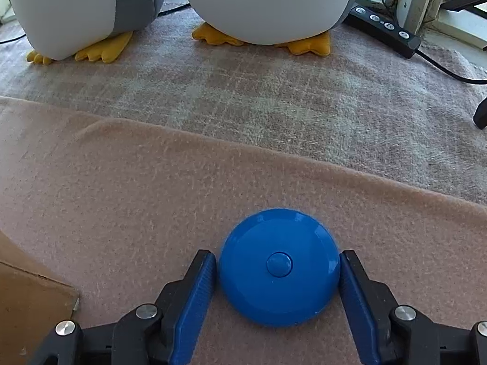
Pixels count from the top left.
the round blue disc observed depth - 10.9 centimetres
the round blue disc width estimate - 4.9 centimetres
